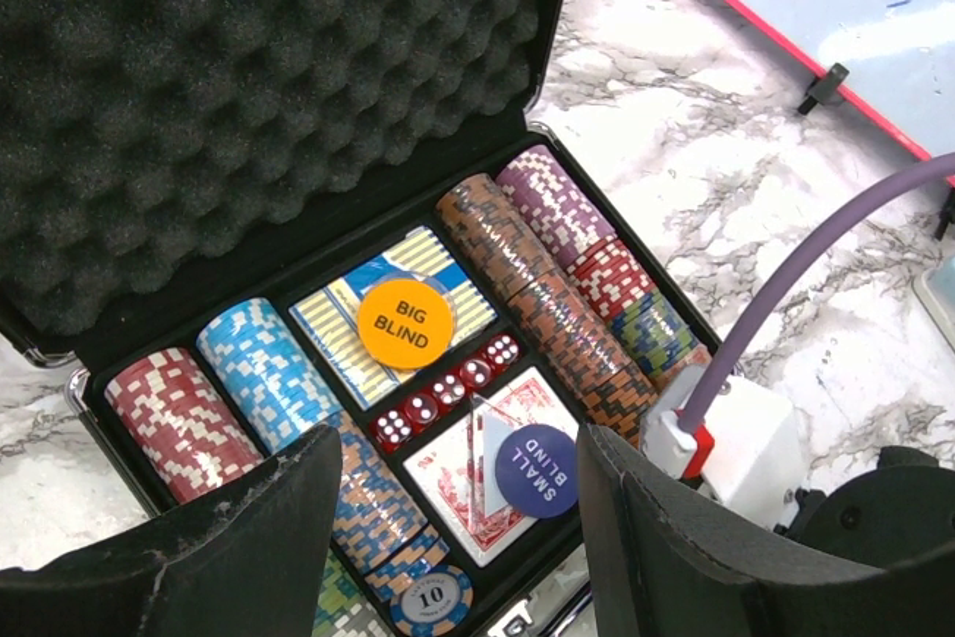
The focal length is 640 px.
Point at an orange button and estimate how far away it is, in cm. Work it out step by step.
Pixel: (406, 321)
Endpoints: (358, 324), (453, 324)
Size in the image = 453 − 358 = 95 px
Actual size ≈ 4.8 cm
Depth = focal length × actual size ÷ size in the image = 640 × 4.8 ÷ 95 = 32.3 cm
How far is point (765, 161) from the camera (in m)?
0.483
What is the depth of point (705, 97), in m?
0.485
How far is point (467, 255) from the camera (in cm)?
35.4
